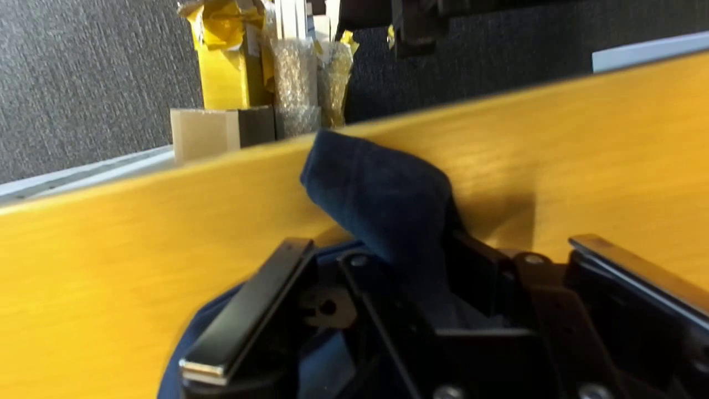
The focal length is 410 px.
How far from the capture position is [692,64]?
14.4cm

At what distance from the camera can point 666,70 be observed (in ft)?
0.48

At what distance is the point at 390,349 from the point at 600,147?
121 millimetres

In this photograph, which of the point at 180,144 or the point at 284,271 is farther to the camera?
the point at 180,144

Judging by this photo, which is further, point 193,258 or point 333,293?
point 193,258

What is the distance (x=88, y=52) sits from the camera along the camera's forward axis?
907mm

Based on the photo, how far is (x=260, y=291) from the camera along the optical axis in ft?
0.35

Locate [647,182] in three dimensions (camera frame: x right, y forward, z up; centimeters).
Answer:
(11.1, 15.5, 0.7)

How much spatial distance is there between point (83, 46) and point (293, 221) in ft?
3.29

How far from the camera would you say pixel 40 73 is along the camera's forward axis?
36.36 inches

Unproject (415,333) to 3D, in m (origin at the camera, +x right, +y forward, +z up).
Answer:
(0.013, 0.086, -0.028)

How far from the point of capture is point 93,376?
7.40 inches

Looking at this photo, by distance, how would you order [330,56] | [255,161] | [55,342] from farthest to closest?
[330,56], [55,342], [255,161]

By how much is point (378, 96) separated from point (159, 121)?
1.675 ft

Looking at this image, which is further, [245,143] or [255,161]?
[245,143]

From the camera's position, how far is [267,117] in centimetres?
54.9

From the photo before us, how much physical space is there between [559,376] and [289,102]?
0.56m

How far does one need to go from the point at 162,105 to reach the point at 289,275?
0.95 m

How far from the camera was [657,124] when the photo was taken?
15.0 centimetres

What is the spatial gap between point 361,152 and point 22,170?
115.8cm

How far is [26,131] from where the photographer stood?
3.148 feet

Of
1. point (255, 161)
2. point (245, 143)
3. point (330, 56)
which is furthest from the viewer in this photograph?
point (330, 56)

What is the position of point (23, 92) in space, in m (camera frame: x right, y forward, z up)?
(-0.765, 0.936, 0.251)
